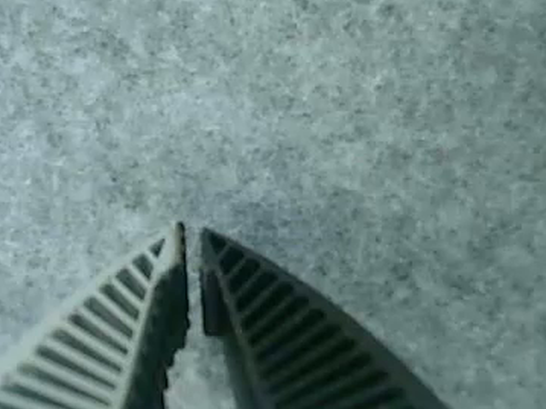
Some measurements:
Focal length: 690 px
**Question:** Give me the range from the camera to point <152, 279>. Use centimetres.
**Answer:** Close to 11.0 cm.

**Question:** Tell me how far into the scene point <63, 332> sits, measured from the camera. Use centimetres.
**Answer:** The depth is 9.8 cm.

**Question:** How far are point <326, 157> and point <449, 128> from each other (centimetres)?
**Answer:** Around 2.5 cm.

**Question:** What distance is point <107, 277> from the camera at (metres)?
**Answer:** It's 0.110 m away.

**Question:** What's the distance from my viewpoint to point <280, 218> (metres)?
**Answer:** Depth: 0.137 m.

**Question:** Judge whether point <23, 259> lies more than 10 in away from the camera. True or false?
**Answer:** false

